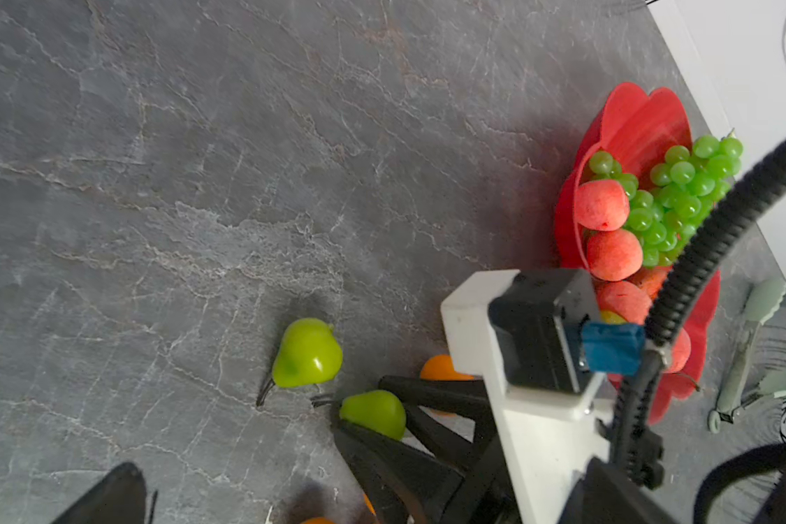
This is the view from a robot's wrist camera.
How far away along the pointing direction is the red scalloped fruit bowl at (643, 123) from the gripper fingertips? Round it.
around 35 cm

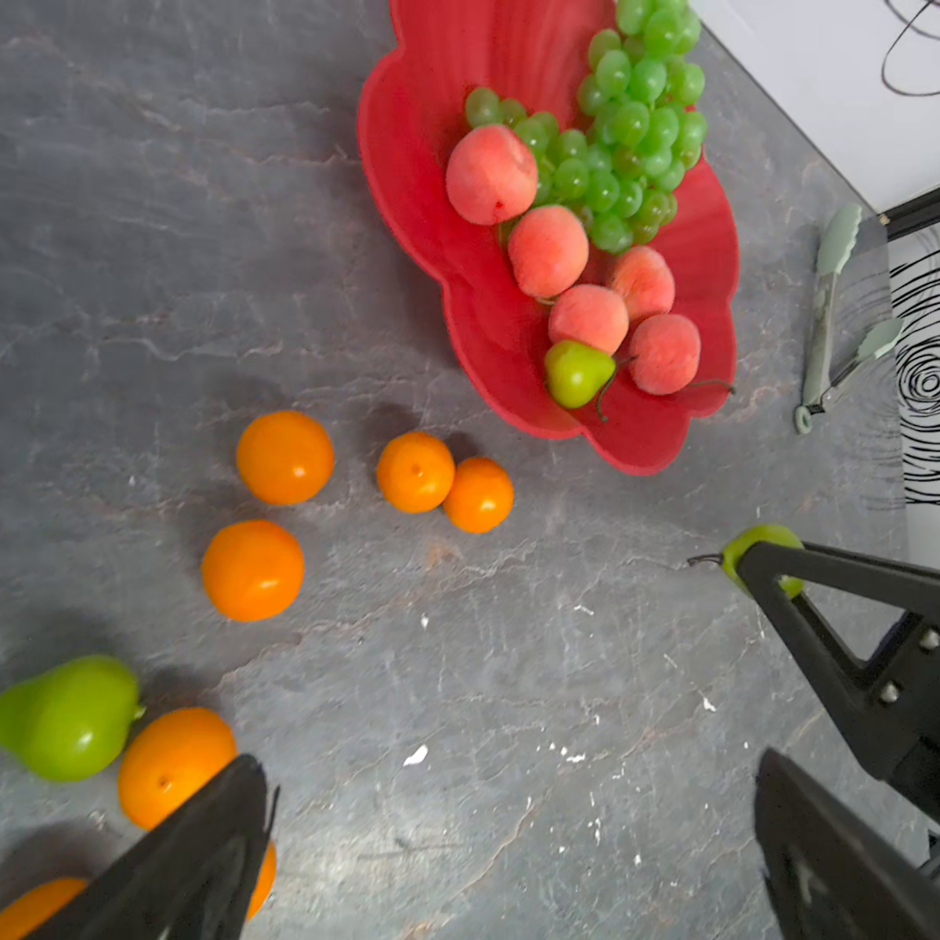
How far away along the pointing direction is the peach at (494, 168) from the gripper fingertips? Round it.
around 21 cm

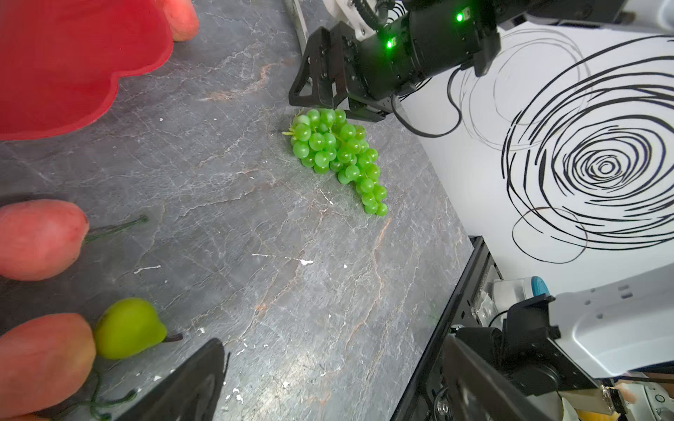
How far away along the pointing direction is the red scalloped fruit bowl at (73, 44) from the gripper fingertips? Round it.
around 15 cm

